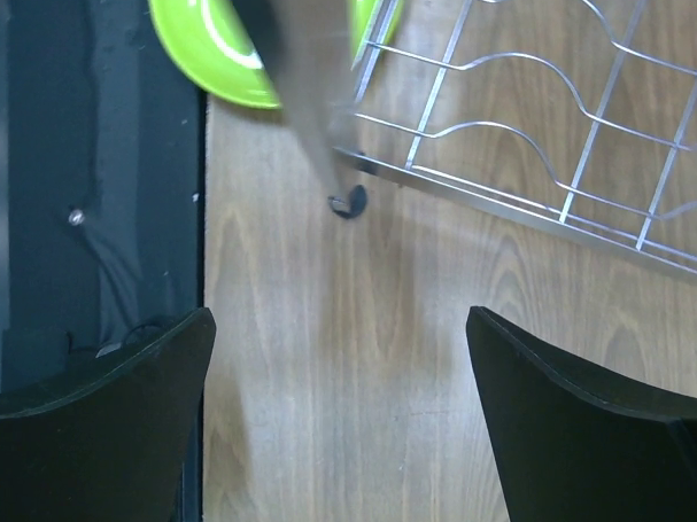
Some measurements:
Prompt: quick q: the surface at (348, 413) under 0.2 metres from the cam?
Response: no

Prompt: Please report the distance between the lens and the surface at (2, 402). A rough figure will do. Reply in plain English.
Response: The surface at (2, 402) sits 0.08 metres from the camera.

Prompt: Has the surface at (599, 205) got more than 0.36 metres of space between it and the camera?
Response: no

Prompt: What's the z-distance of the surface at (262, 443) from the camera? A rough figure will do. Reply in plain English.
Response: The surface at (262, 443) is at a depth of 0.28 metres.

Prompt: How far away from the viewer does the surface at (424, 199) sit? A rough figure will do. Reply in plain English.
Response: In this image, the depth of the surface at (424, 199) is roughly 0.28 metres.

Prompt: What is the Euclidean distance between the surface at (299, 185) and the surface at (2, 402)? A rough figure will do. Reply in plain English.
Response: The estimated distance from the surface at (2, 402) to the surface at (299, 185) is 0.22 metres.

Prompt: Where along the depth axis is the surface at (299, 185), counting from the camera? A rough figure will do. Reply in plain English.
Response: The picture puts the surface at (299, 185) at a depth of 0.28 metres.

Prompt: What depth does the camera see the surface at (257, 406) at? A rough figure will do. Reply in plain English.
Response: The range from the camera to the surface at (257, 406) is 0.28 metres.

